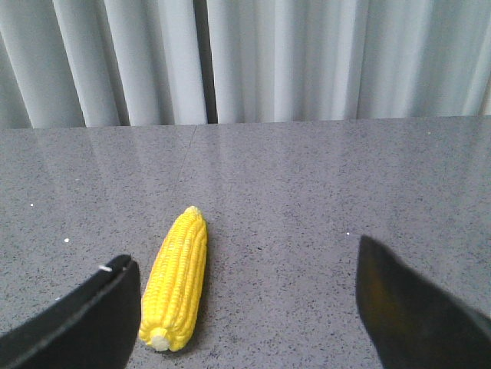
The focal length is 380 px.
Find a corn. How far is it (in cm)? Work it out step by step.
Location: (176, 278)
Edges: (150, 273), (204, 284)
Size in the image = sqrt((204 - 150)^2 + (284 - 273)^2) = 55 px
Physical size ≈ 5.1 cm
Depth = focal length * physical size / size in the image = 380 * 5.1 / 55 = 35.2 cm
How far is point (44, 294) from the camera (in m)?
0.383
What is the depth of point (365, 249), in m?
0.112
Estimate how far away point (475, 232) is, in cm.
43.8
